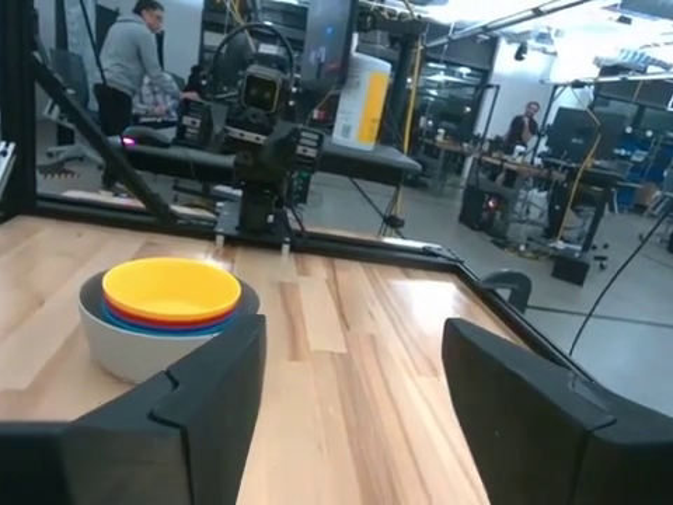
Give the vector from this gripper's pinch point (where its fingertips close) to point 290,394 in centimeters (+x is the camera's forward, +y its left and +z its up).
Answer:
(29.0, 4.7, -10.7)

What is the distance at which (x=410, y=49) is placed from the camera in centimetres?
136.4

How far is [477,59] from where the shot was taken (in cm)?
501.1

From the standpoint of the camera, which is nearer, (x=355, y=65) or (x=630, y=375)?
(x=355, y=65)

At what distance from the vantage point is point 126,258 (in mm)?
607

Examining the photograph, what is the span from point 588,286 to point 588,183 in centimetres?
95.5

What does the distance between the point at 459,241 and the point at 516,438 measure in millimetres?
4506

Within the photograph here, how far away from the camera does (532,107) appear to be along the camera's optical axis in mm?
4714

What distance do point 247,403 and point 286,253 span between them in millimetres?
661

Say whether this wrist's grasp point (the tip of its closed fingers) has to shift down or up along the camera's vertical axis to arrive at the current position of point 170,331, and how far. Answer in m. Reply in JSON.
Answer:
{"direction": "down", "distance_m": 0.042}

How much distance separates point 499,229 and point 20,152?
14.390ft

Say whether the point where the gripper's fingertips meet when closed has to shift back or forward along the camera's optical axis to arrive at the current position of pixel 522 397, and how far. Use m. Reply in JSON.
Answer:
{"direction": "back", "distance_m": 0.036}

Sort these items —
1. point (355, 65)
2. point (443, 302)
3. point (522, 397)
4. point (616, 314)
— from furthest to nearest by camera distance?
point (616, 314), point (355, 65), point (443, 302), point (522, 397)

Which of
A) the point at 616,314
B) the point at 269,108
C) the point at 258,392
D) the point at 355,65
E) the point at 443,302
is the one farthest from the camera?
the point at 616,314

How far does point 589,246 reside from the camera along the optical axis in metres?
4.216

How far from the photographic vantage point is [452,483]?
1.126ft

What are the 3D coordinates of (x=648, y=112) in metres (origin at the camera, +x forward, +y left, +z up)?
(4.997, -3.372, 1.509)

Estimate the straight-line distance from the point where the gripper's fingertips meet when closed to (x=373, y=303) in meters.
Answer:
0.523

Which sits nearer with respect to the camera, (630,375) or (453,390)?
(453,390)

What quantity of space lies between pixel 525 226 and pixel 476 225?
1.640 feet

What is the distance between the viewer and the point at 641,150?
510.7 cm

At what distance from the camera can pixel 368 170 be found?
1.123 m

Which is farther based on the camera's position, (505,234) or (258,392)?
(505,234)

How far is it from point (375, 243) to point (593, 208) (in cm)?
413.9

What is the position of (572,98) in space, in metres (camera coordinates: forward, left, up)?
(4.913, -2.517, 1.638)

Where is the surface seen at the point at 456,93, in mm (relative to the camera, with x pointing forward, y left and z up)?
(5096, -1328, 1768)

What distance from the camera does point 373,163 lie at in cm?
111.6
